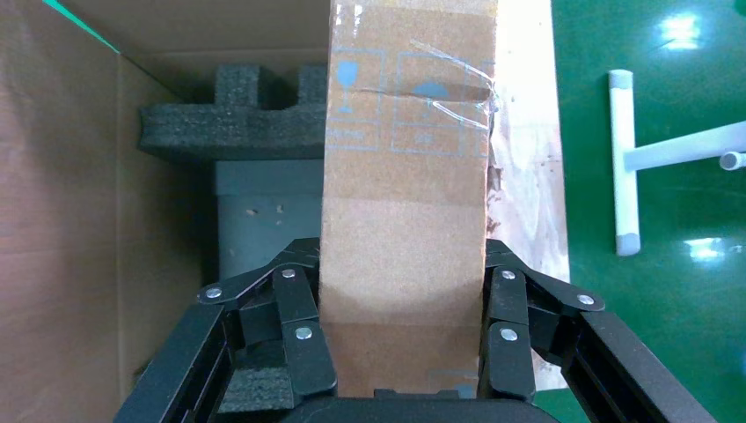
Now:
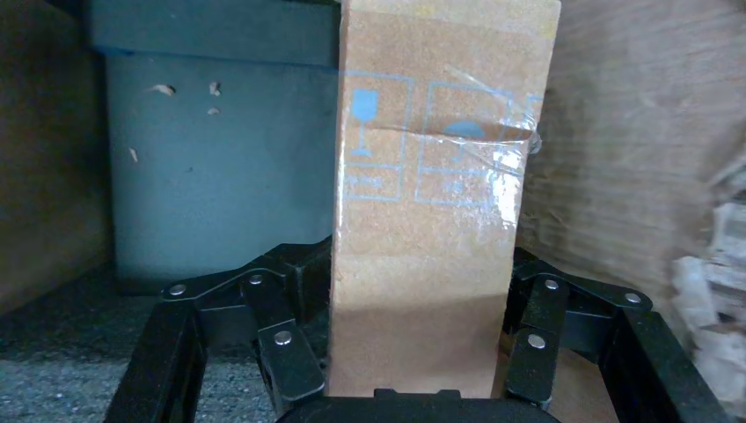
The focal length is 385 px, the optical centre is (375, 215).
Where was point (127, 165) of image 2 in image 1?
[228, 259]
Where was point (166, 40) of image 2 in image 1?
[254, 186]
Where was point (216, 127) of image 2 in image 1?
[281, 231]
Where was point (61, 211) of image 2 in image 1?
[189, 289]
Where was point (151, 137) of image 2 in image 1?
[243, 240]
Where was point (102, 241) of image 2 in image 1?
hidden
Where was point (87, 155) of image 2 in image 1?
[203, 254]
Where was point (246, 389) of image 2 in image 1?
hidden
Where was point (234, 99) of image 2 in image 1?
[291, 214]
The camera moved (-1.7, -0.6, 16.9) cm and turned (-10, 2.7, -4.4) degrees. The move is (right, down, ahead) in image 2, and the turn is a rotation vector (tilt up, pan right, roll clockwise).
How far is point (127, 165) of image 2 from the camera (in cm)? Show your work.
In image 1: (228, 259)
Lens distortion: small
With the camera's turn undone = (228, 259) rotated by (10, -2.7, 4.4) degrees = (207, 180)
Shift in x = 207 - 127 = 80 px
Pixels from centre = 207 - 375 = -168 px
Depth = (focal length × move right - pixels from centre × move ahead) / shift = (385 × (-1.7) - (-168) × 16.9) / 80 = (-654.5 - (-2839.2)) / 80 = 2184.7 / 80 = 27.3 cm
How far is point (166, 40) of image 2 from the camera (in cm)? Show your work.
In image 1: (254, 186)
Lens distortion: small
With the camera's turn undone = (254, 186) rotated by (10, -2.7, 4.4) degrees = (235, 105)
Shift in x = 235 - 166 = 69 px
Pixels from centre = 235 - 375 = -140 px
Depth = (focal length × move right - pixels from centre × move ahead) / shift = (385 × (-1.7) - (-140) × 16.9) / 69 = (-654.5 - (-2366)) / 69 = 1711.5 / 69 = 24.8 cm
